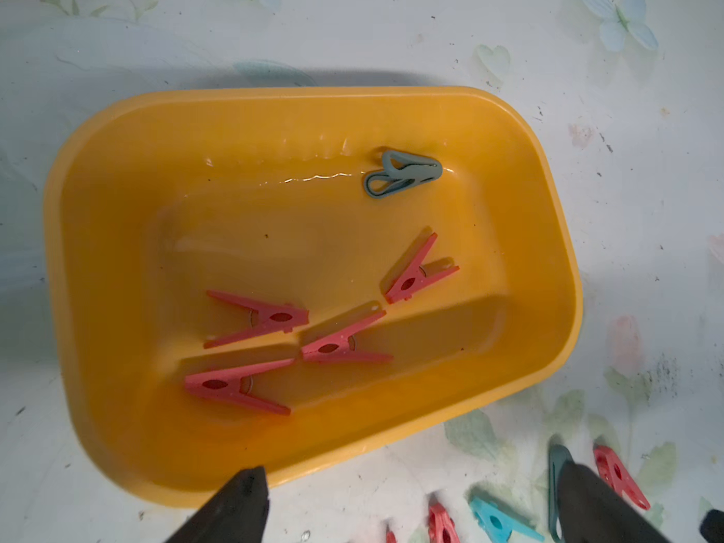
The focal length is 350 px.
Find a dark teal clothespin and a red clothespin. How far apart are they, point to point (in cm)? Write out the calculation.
Dark teal clothespin: at (420, 170), depth ≈ 23.8 cm
Red clothespin: at (614, 471), depth ≈ 26.4 cm
Difference across the image ≈ 25.3 cm
Depth difference = 26.4 − 23.8 = 2.6 cm
Distance = √(difference across the image² + depth difference²) = √(25.3² + 2.6²) = 25.4 cm
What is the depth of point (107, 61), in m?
0.204
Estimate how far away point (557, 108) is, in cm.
32.0
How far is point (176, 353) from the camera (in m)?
0.189
